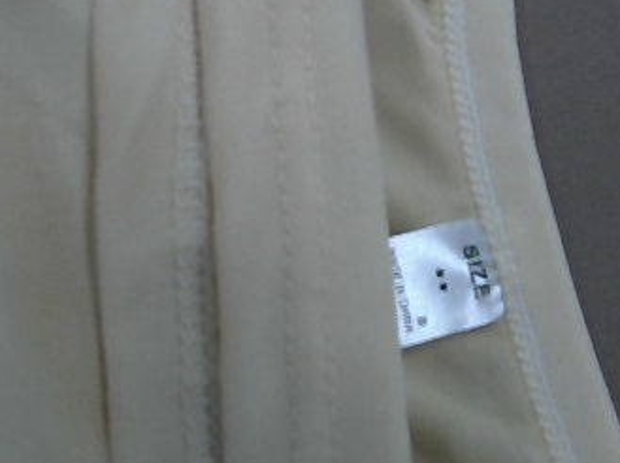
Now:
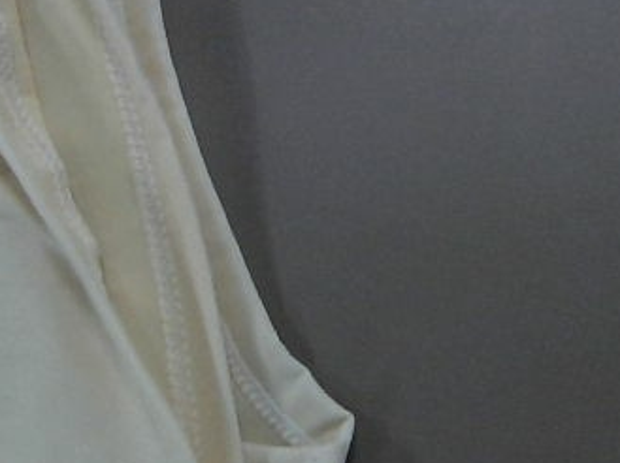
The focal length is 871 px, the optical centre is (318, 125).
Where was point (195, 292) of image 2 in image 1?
[558, 438]
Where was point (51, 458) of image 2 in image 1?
out of view
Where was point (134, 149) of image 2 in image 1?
[481, 217]
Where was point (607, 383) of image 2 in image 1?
out of view
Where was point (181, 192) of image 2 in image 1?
[555, 293]
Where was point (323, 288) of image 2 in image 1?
out of view
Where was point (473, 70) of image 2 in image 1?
out of view
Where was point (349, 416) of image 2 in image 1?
out of view
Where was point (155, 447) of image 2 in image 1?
out of view
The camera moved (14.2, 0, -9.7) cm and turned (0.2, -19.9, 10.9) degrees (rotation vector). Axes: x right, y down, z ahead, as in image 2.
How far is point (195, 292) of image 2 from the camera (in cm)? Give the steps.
Same point in image 1: (558, 438)
Lens distortion: small
With the camera's turn undone = (558, 438) rotated by (-0.2, 19.9, -10.9) degrees = (1006, 409)
Disparity in x = 1006 − 195 = 811 px
Pixels from centre = 1006 − 318 = 688 px
Depth = (focal length × move right − pixels from centre × move ahead) ÷ disparity = (871 × 14.2 − 688 × (-9.7)) ÷ 811 = (12368.2 − (-6673.6)) ÷ 811 = 19041.8 ÷ 811 = 23.5 cm
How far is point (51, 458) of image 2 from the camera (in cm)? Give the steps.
Same point in image 1: out of view, so can't triangulate
Depth by eye ≈ 23.1 cm
